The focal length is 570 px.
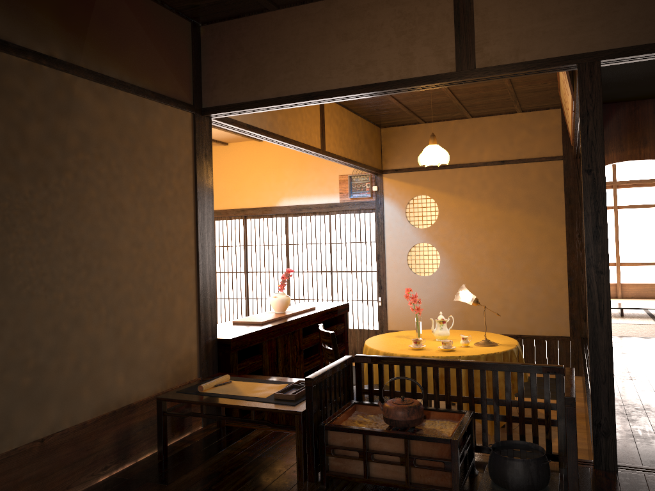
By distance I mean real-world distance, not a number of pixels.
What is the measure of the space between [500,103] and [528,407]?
413cm

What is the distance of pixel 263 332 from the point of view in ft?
13.5

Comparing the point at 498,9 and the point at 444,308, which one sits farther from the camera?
the point at 444,308

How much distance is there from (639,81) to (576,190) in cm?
140

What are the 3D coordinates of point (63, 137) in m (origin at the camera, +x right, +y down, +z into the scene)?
(-1.26, -0.44, 2.69)

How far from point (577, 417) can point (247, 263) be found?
475 cm

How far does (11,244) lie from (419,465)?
2.00 metres

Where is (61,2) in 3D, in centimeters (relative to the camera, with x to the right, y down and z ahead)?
(-127, -108, 272)

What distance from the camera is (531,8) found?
2.92 metres

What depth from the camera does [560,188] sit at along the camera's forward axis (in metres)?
6.46

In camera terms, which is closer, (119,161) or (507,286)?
(119,161)

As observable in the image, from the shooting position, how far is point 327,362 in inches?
166

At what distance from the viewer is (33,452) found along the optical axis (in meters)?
2.47

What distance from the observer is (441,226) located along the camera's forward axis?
6986 millimetres

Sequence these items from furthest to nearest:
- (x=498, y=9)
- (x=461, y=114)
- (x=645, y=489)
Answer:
(x=461, y=114) → (x=498, y=9) → (x=645, y=489)

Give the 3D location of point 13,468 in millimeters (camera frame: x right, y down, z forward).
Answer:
(-1319, 1006, 2384)

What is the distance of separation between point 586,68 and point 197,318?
104 inches

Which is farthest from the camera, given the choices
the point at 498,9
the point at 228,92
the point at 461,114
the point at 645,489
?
the point at 461,114

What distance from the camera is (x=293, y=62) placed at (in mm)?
3455

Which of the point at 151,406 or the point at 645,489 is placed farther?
the point at 151,406

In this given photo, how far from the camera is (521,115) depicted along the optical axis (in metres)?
6.63

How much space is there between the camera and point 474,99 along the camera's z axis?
235 inches

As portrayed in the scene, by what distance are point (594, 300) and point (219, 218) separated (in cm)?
623
